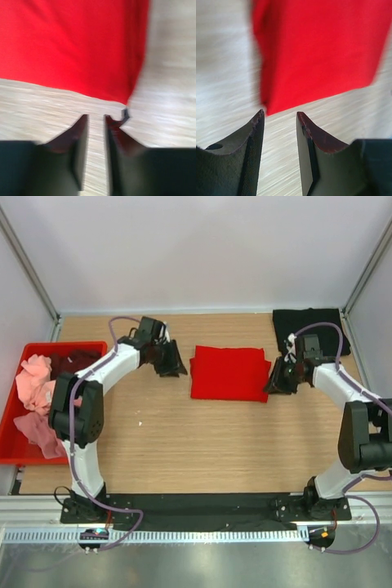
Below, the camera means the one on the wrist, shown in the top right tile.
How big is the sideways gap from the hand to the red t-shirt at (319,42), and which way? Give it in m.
Right by 0.050 meters.
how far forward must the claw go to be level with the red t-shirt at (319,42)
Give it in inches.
4.5 inches.
